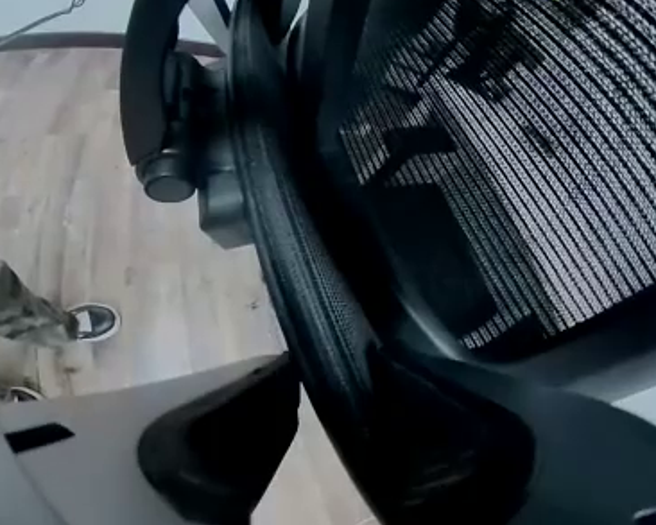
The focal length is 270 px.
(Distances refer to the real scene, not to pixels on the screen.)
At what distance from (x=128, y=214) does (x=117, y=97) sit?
0.652 metres

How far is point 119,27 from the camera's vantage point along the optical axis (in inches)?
35.41

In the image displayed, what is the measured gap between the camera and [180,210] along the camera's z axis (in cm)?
94.0

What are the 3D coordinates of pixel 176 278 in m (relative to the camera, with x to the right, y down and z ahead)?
(-0.510, 0.067, 0.861)

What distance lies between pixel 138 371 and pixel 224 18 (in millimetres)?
914

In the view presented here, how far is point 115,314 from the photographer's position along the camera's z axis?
0.735m

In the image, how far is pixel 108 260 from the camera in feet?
2.520

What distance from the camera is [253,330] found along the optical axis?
926mm

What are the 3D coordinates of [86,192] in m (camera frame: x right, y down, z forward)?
(-0.888, -0.219, 0.783)

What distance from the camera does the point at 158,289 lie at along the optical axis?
82.3 cm

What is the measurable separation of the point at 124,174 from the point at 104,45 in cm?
93.7

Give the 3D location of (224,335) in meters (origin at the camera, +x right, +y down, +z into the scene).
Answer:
(-0.339, 0.250, 0.876)

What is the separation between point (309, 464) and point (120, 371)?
2.169 ft

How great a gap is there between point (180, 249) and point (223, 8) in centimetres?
88.4

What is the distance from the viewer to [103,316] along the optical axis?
0.706 m

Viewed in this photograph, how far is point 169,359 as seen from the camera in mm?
773

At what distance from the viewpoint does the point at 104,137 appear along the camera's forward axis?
2.844ft
